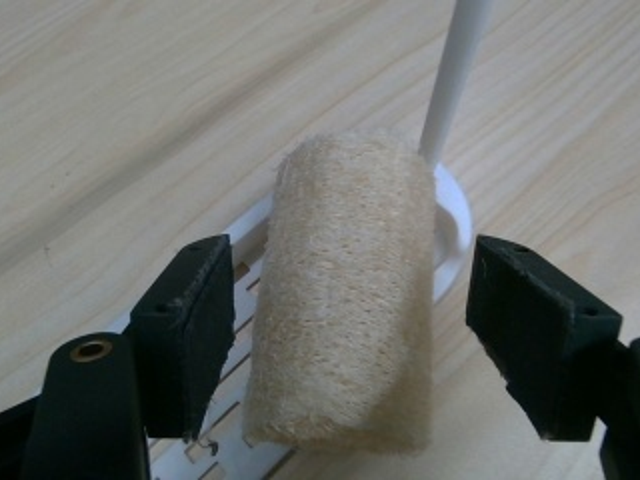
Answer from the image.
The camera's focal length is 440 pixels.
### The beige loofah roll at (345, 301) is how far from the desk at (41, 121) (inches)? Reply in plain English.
Roughly 6.7 inches.

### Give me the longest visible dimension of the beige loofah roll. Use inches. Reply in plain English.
Approximately 3.0 inches.

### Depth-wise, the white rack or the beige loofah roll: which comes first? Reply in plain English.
The beige loofah roll sits closer.

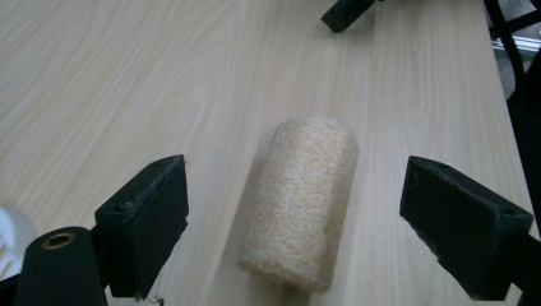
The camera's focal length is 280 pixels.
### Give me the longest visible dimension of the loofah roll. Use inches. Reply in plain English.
Approximately 3.2 inches.

